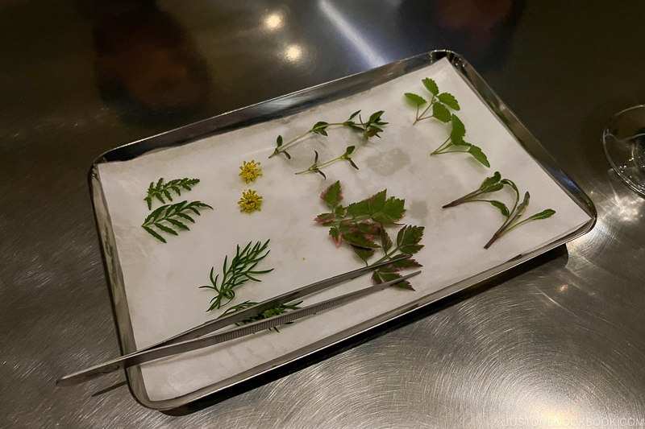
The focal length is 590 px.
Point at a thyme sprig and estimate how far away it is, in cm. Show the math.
Position in the image: (323, 132)
Edge pixels: (269, 156), (382, 113)
Apparent size = sqrt((382 - 269)^2 + (156 - 113)^2) = 121 px
True size: about 7.7 cm
Distance = focal length * true size / apparent size = 590 * 7.7 / 121 = 37.5 cm
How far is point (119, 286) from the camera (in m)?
0.31
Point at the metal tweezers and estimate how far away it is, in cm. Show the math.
Position in the image: (236, 332)
Edge pixels: (59, 384), (420, 271)
Apparent size = sqrt((420 - 59)^2 + (384 - 271)^2) = 378 px
True size: about 18.7 cm
Distance = focal length * true size / apparent size = 590 * 18.7 / 378 = 29.2 cm
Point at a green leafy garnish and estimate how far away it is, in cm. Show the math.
Position in the image: (372, 231)
Edge pixels: (322, 192), (419, 266)
Apparent size = sqrt((419 - 322)^2 + (266 - 192)^2) = 122 px
True size: about 6.9 cm
Distance = focal length * true size / apparent size = 590 * 6.9 / 122 = 33.4 cm
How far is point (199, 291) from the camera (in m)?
0.31
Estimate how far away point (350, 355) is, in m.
0.32
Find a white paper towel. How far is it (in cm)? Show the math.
Position in the image: (304, 237)
Edge pixels: (126, 281), (530, 156)
Apparent size = sqrt((530 - 126)^2 + (281 - 156)^2) = 423 px
True size: about 24.6 cm
Distance = focal length * true size / apparent size = 590 * 24.6 / 423 = 34.3 cm
